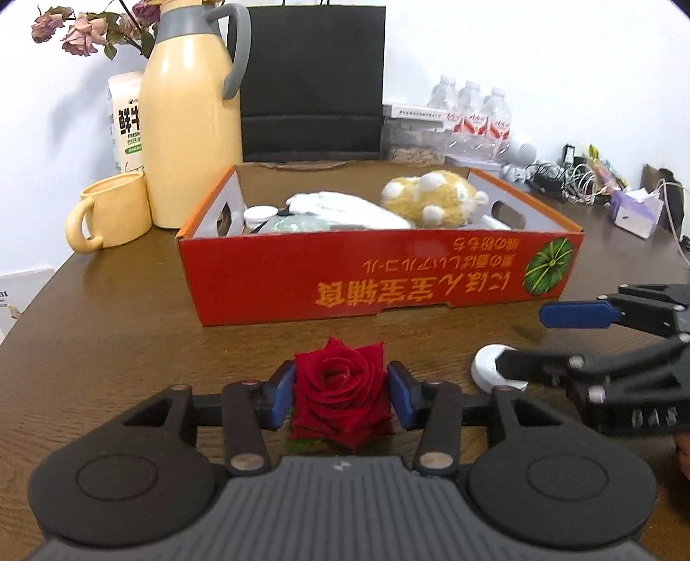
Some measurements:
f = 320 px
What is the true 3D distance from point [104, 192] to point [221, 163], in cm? 15.5 centimetres
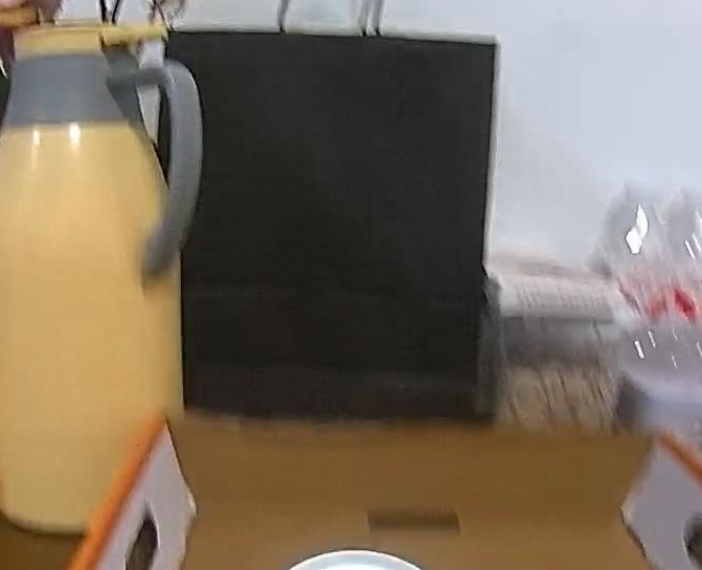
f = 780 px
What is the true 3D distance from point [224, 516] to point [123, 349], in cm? 12.6 centimetres
